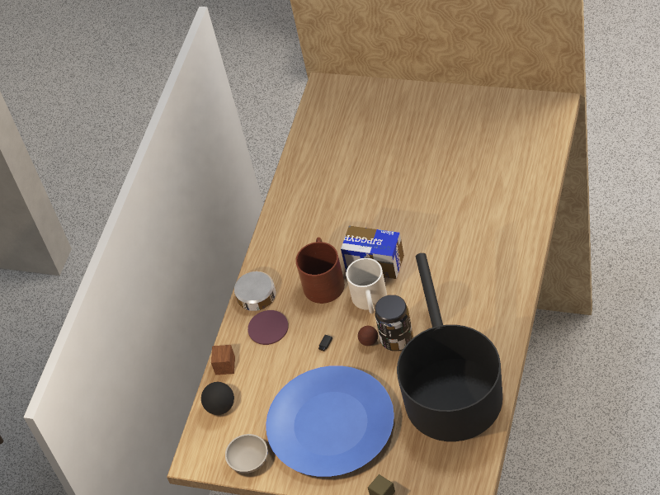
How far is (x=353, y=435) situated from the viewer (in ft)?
9.965

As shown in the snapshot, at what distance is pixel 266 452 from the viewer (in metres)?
3.014

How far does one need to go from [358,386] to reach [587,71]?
6.464ft

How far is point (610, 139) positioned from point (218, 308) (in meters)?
1.358

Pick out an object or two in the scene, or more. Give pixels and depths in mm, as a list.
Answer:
- ball (217, 398): 3071 mm
- block (223, 360): 3144 mm

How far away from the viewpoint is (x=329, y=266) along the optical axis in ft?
10.788

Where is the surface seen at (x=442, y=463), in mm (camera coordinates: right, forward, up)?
(216, 2974, -415)

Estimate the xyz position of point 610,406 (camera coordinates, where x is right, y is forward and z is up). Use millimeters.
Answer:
(724, 3996, -410)

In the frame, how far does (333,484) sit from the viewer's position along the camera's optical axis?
298.0cm

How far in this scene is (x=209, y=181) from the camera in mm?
3761

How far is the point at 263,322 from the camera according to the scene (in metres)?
3.241

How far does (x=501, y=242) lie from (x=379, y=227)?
268 mm

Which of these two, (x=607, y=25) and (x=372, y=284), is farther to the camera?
(x=607, y=25)

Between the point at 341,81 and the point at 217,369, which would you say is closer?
the point at 217,369

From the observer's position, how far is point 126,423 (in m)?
3.424

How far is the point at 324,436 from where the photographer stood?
3.046 meters

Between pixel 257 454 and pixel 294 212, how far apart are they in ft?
2.028

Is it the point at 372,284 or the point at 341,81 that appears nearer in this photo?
the point at 372,284
